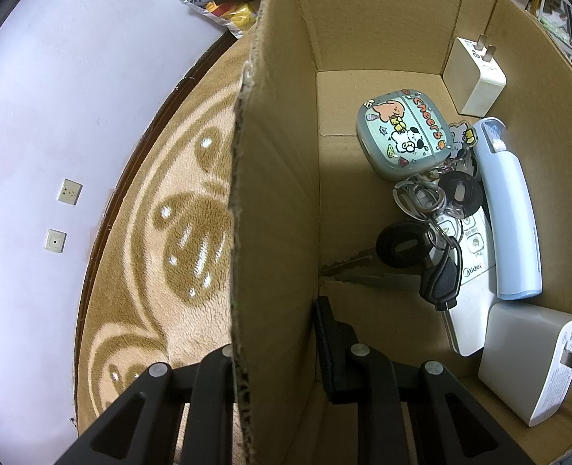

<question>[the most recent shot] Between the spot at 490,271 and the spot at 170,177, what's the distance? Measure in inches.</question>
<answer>about 11.0 inches</answer>
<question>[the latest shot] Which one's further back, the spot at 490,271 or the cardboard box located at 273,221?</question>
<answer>the spot at 490,271</answer>
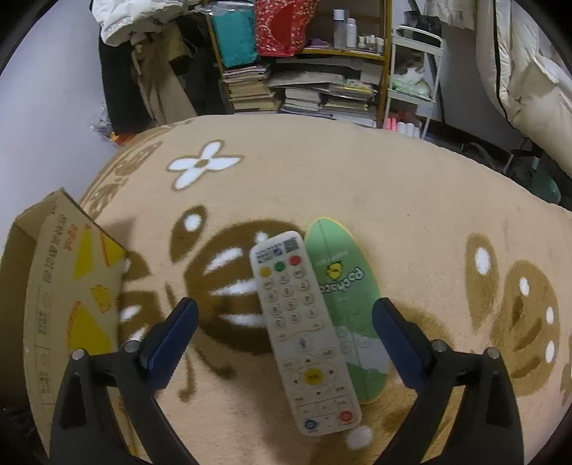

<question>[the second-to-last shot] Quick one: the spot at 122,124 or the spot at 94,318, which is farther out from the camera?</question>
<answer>the spot at 122,124</answer>
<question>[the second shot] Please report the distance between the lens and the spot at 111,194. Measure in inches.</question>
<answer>about 10.6 inches</answer>
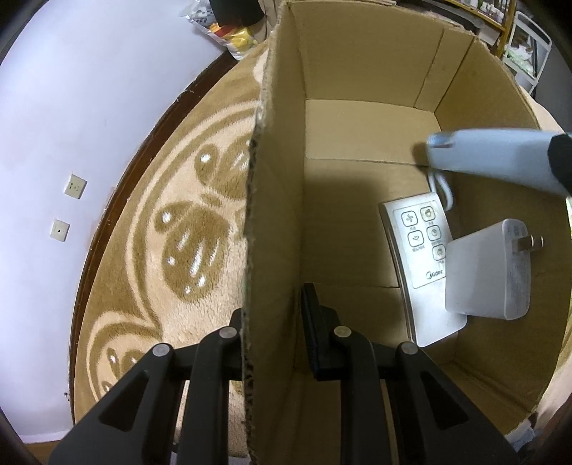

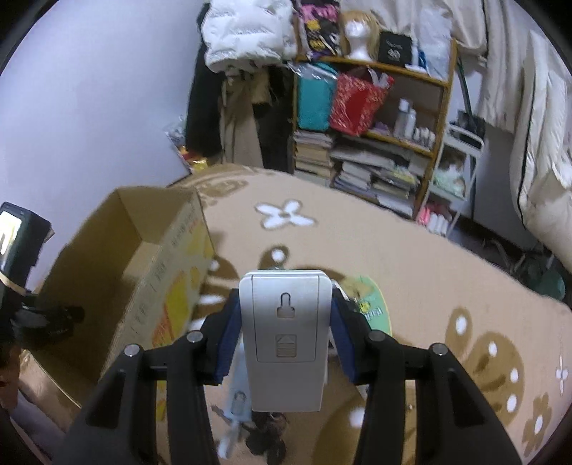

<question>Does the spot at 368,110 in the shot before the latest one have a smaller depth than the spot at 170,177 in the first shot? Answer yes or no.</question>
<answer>yes</answer>
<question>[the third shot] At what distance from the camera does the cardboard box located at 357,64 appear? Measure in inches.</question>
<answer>about 5.2 inches</answer>
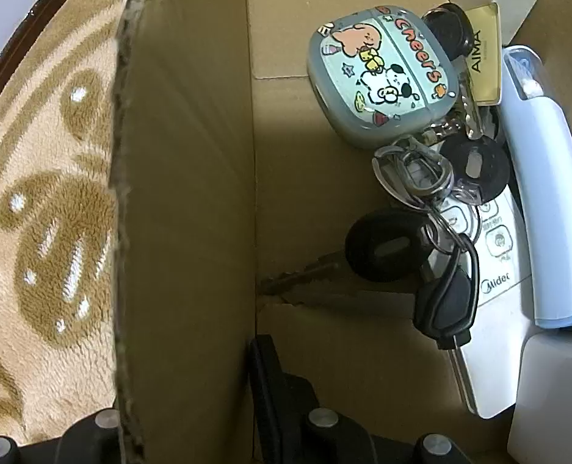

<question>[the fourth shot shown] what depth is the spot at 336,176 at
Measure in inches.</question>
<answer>about 43.0 inches</answer>
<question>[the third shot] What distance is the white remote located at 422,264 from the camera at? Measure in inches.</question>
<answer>about 5.1 inches</answer>
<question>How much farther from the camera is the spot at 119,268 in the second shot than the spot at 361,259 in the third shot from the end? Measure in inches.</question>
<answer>1.2 inches</answer>
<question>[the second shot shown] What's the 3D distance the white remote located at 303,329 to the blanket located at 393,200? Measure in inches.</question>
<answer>about 6.1 inches</answer>
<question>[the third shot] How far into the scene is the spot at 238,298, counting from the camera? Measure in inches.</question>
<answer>about 6.8 inches</answer>
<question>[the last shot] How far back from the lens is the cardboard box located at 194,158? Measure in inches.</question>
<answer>about 3.0 inches</answer>
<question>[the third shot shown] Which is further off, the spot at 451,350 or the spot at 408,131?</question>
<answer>the spot at 408,131</answer>
